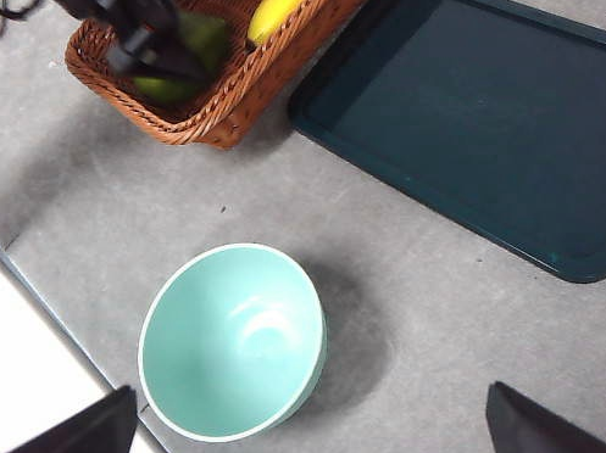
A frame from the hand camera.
> how far forward must the claw go to be level with the avocado at (195, 37)
Tell me briefly.
0.385 meters from the fingertips.
> Looking at the image, how far left or right of the fingertips is the avocado at (195, 37)? Tell me briefly.
Approximately 0.095 meters to the left.
> Measure how far the avocado at (195, 37) sits above or below the gripper's centerline in the wrist view. Tell me briefly.
Just 0.087 meters up.
